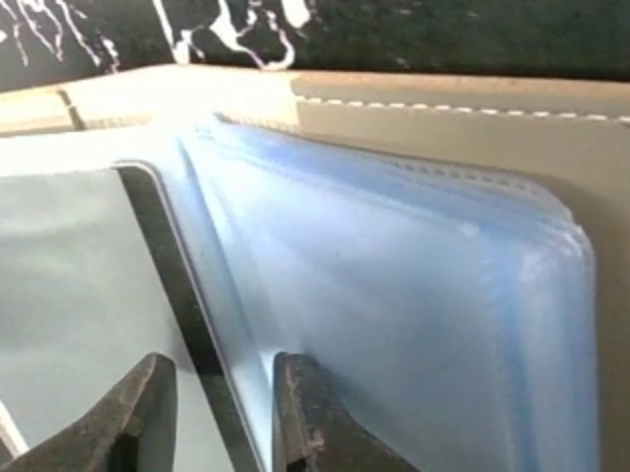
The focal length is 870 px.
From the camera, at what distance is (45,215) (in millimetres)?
155

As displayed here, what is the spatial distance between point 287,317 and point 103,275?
0.039 meters

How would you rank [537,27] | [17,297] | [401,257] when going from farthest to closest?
1. [17,297]
2. [401,257]
3. [537,27]

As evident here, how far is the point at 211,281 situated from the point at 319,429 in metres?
0.046

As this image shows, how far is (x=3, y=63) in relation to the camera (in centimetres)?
16.3

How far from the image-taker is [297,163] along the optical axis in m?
0.121

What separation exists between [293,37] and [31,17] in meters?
0.058

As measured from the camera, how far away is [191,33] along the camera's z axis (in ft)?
0.416

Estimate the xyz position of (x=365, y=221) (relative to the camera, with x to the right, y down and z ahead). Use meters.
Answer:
(0.006, -0.002, 0.117)

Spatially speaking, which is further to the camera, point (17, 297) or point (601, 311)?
point (17, 297)

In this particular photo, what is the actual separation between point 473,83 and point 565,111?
0.037 feet

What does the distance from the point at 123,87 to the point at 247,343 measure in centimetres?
4.7

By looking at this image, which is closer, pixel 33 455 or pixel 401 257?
pixel 33 455

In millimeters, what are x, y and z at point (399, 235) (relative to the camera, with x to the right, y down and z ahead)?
(11, 0, 114)

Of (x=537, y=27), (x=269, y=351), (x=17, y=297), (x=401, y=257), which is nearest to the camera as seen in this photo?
(x=537, y=27)

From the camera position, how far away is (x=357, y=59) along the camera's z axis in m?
0.111

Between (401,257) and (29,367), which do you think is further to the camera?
(29,367)

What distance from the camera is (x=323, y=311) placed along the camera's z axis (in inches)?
5.18

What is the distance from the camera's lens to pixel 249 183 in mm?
127

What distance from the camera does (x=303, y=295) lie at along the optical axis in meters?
0.133

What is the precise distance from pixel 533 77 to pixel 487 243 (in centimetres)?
2.0

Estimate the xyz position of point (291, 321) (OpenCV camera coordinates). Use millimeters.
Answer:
(-4, 14, 138)

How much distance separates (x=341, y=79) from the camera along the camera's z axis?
0.113 meters
